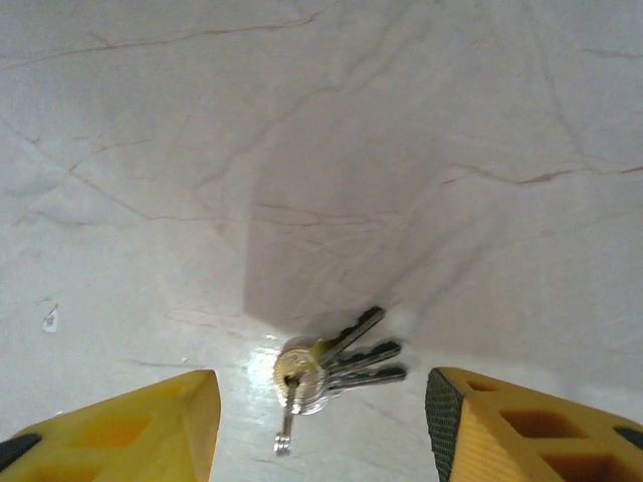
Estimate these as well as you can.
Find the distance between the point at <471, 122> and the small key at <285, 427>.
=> About 0.103 m, straight-line.
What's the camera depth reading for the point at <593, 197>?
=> The depth is 0.098 m.
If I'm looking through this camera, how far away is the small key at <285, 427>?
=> I'd estimate 0.121 m.
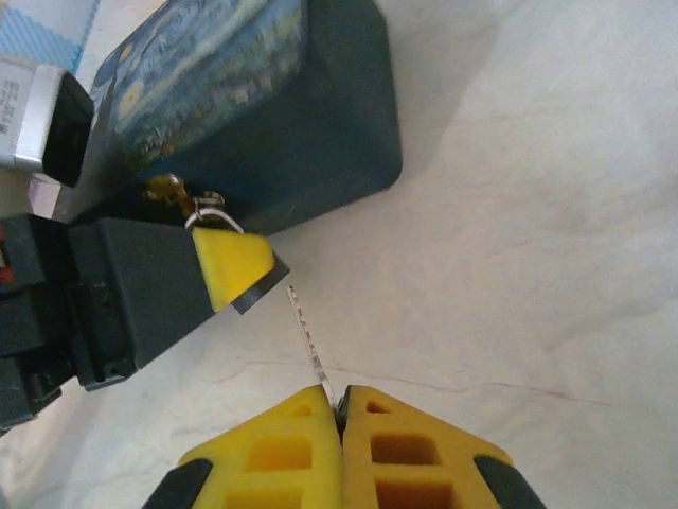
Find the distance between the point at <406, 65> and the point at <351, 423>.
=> About 0.200 m, straight-line.
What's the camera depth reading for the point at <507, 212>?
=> The depth is 0.172 m.
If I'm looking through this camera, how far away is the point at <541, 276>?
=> I'd estimate 0.159 m.
